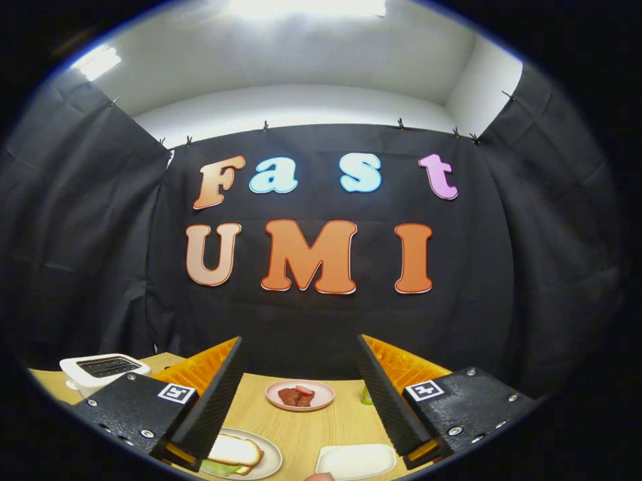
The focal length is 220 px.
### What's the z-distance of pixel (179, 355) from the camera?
0.806 m

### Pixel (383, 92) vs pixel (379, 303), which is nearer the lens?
pixel (379, 303)

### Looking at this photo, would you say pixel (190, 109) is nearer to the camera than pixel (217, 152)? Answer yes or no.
no

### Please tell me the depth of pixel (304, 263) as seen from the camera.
0.853 m

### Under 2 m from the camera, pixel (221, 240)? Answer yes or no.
yes

